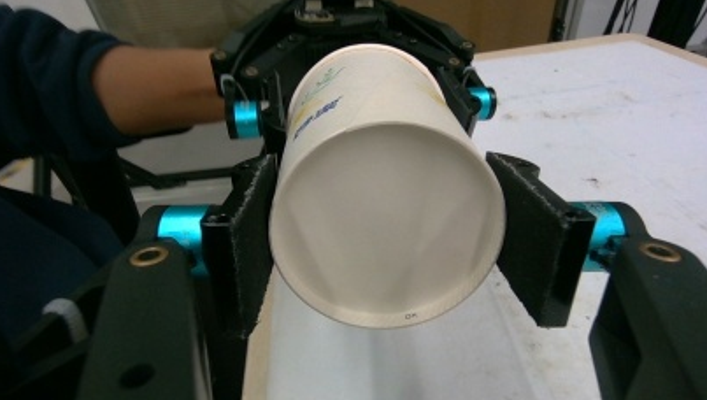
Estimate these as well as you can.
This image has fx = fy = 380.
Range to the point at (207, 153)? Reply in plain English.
The point at (207, 153) appears at a camera distance of 159.8cm.

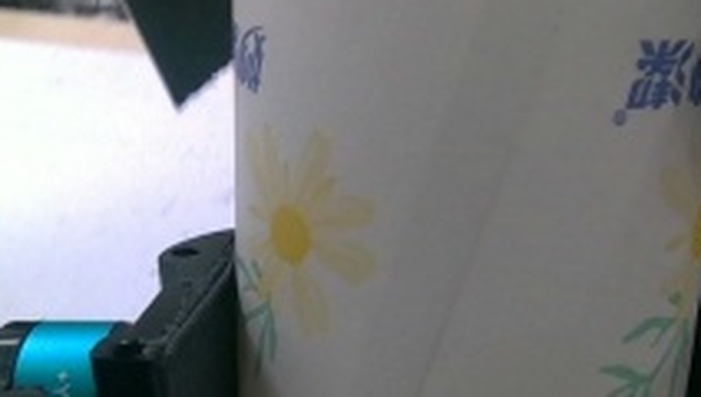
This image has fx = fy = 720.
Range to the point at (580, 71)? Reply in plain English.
The point at (580, 71) appears at a camera distance of 6.3cm.

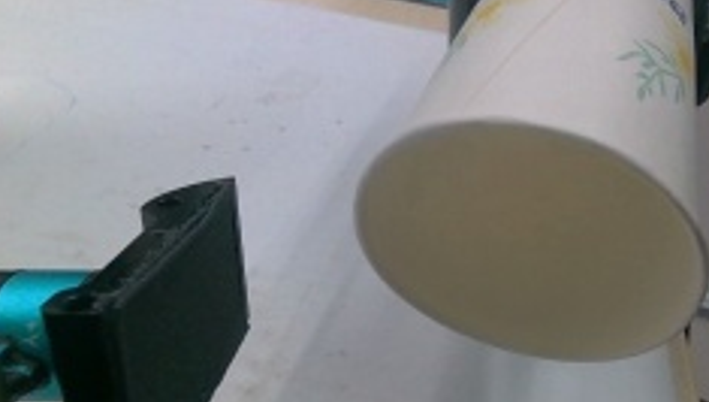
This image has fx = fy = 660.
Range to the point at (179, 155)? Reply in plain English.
The point at (179, 155) appears at a camera distance of 33.3cm.

